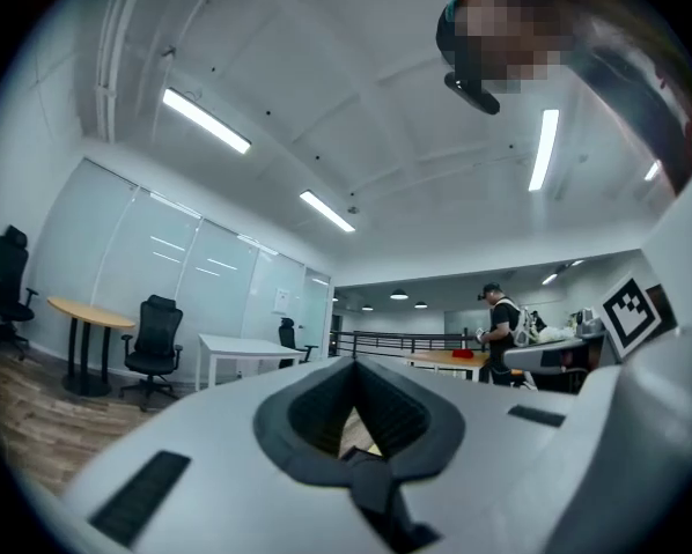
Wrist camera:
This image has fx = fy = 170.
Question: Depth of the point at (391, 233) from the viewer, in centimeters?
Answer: Around 389.6 centimeters.

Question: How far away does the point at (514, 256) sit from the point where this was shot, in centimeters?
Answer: Looks like 229.1 centimeters.

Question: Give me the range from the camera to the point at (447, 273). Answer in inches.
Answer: It's about 115.7 inches away.

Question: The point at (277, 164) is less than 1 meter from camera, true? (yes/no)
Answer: No

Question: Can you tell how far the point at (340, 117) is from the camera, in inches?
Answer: I'd estimate 74.8 inches.

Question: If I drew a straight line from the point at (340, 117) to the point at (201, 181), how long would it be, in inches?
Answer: About 91.0 inches.

